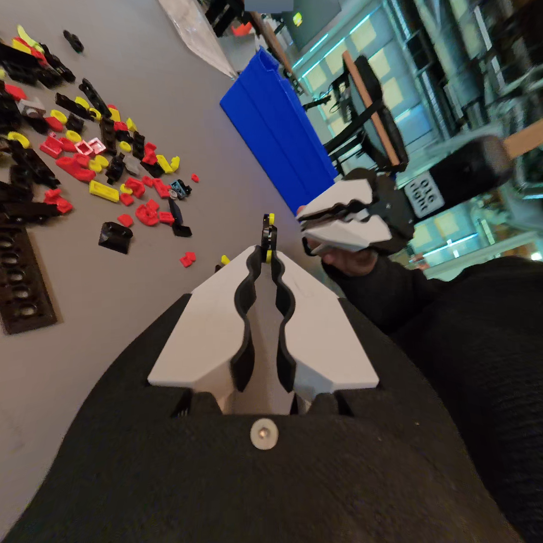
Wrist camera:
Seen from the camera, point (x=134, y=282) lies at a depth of 14.8 centimeters.
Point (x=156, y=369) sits 6.6 centimeters from the camera.
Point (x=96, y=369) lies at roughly 11.3 centimeters from the camera.
